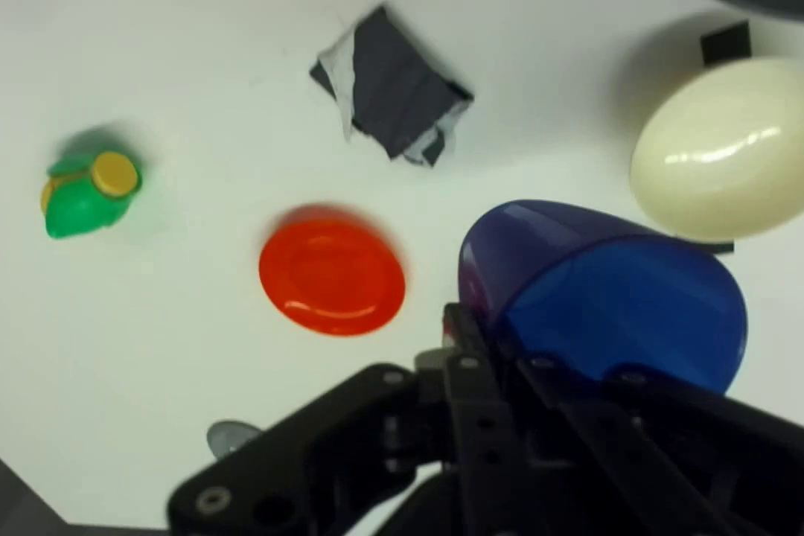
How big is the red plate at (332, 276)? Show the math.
Real size ≈ 9.6 cm
Edge pixels: (274, 229), (392, 318)
Size in pixels = √((392 − 274)² + (318 − 229)²) = 148 px
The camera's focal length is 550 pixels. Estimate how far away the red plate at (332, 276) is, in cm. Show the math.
Depth = focal length × real size ÷ size in pixels = 550 × 9.6 ÷ 148 = 35.7 cm
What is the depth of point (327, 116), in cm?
29.5
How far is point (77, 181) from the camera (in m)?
0.311
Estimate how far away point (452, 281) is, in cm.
34.4
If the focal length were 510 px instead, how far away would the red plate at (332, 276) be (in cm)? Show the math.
Depth = focal length × real size ÷ size in pixels = 510 × 9.6 ÷ 148 = 33.1 cm
